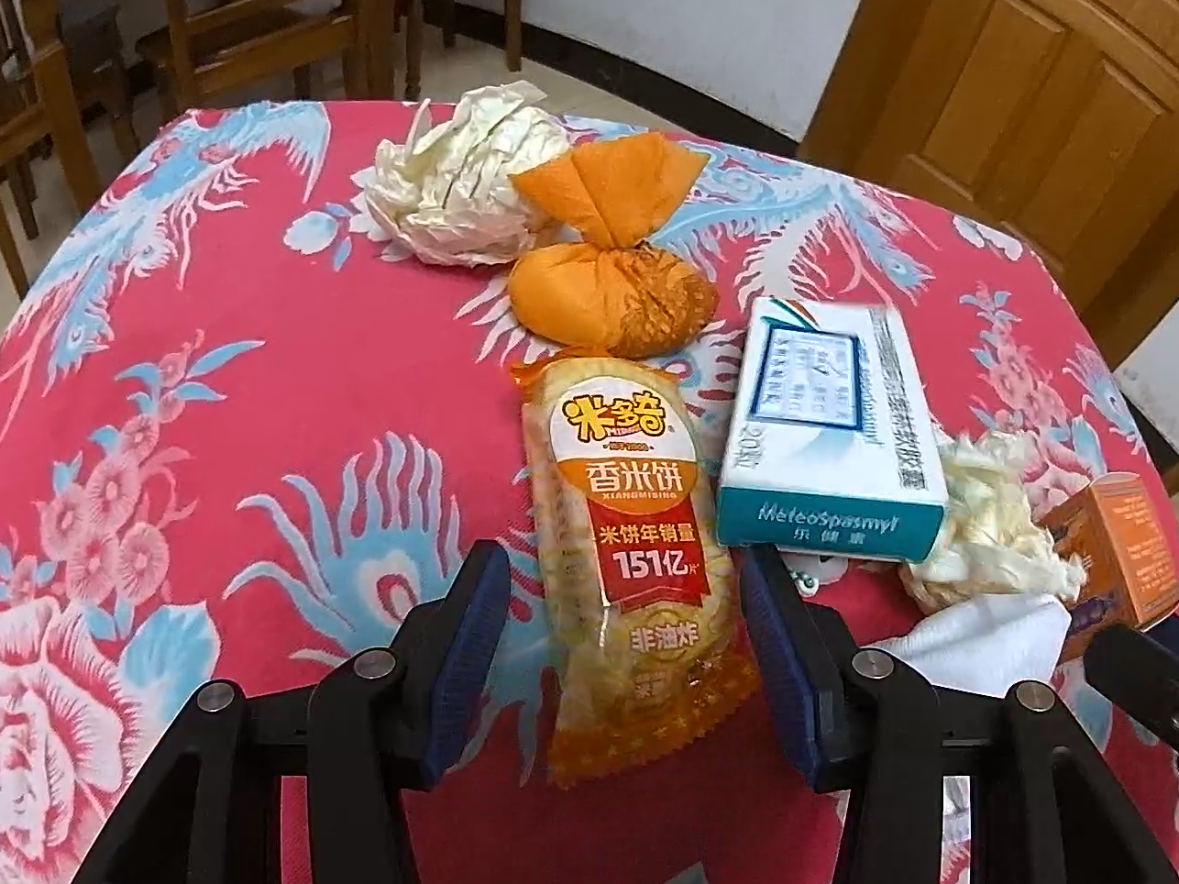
If the camera rolled a full turn around its lens axis, which side of the image would the orange box at (1108,524) be on, left or right?
a. right
b. left
a
If a zoomed-in crop is centered on the white tissue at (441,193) and I want it on the orange rice-cracker packet at (634,569) instead, which way do I slide the crop, right or left?
a. right
b. left
a
